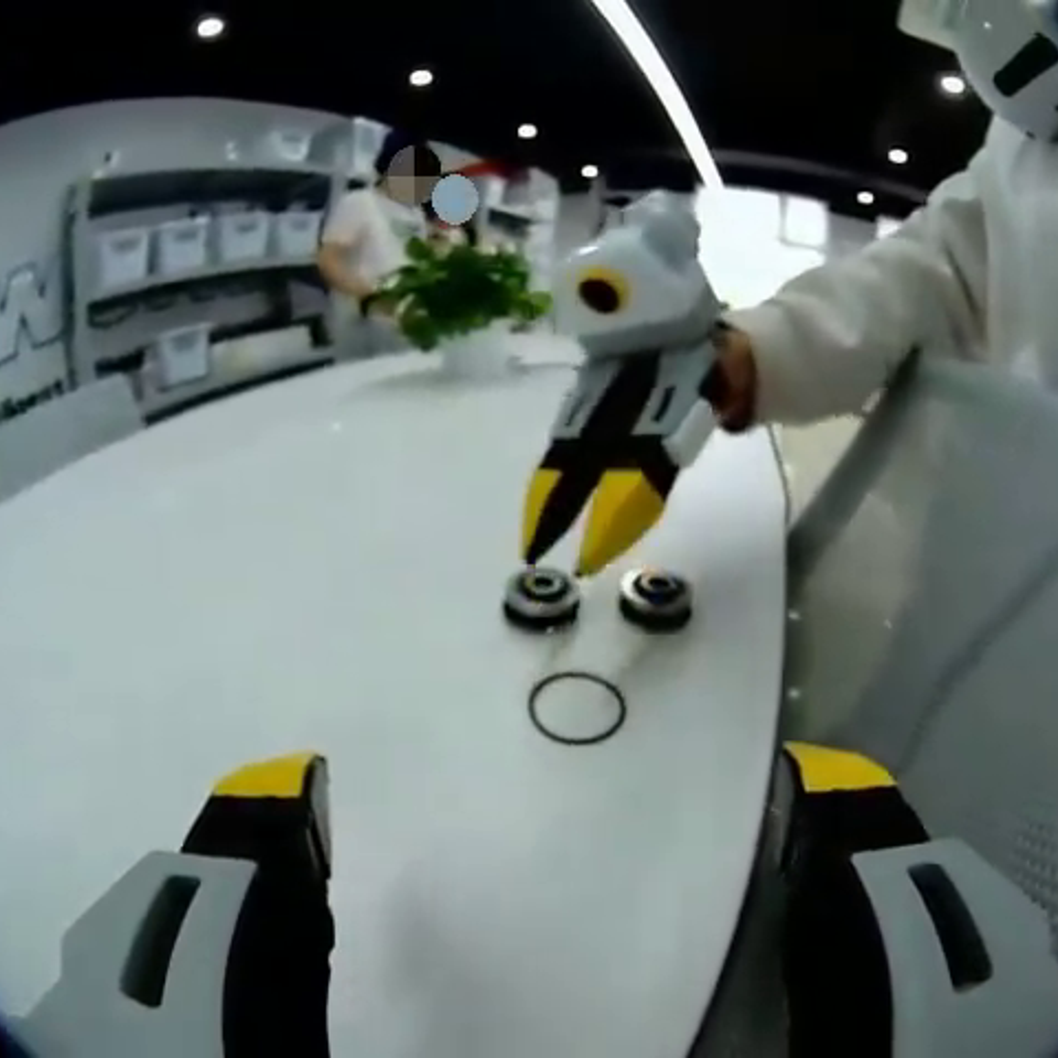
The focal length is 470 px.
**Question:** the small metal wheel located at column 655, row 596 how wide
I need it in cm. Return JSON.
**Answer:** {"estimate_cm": 4.0}

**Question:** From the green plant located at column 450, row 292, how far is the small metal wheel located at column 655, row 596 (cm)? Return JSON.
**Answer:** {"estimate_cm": 77.6}

